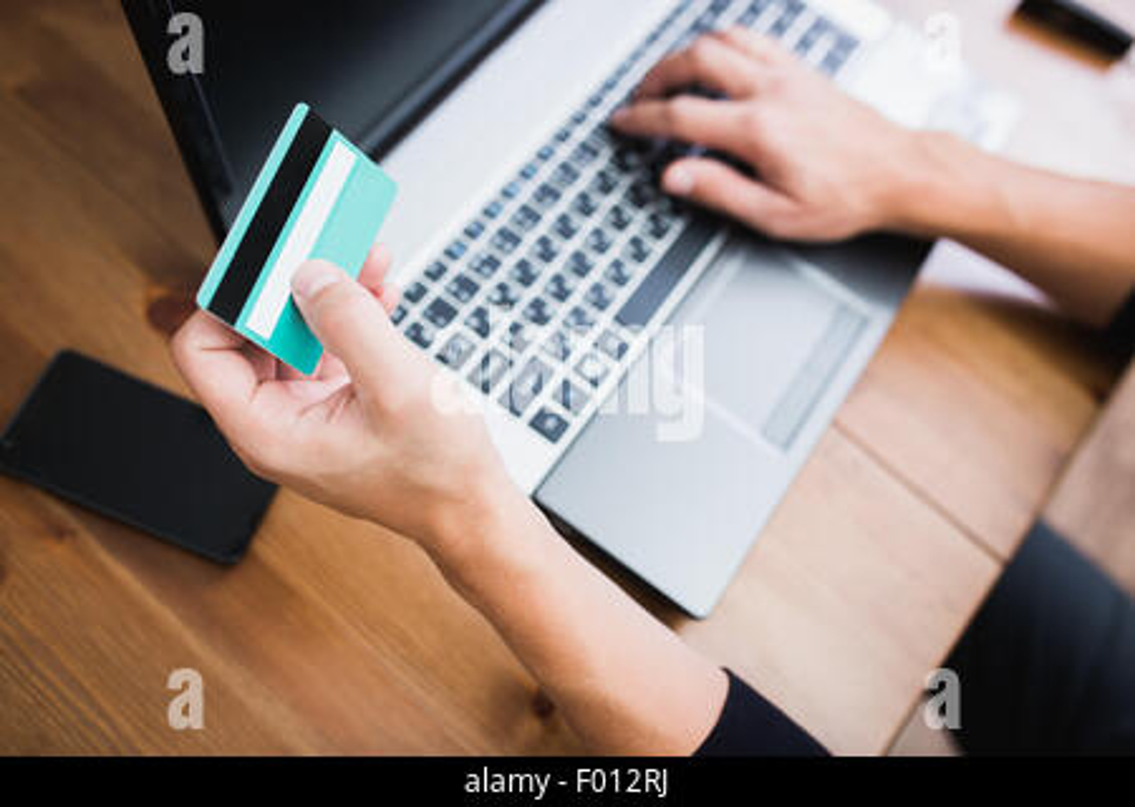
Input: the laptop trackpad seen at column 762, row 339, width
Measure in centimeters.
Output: 9.1
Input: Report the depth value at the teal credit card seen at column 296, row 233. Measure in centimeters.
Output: 43.6
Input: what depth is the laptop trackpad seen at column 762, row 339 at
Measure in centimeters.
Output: 58.3
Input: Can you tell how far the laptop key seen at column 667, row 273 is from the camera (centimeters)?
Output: 58.0
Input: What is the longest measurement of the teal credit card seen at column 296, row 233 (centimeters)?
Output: 8.3
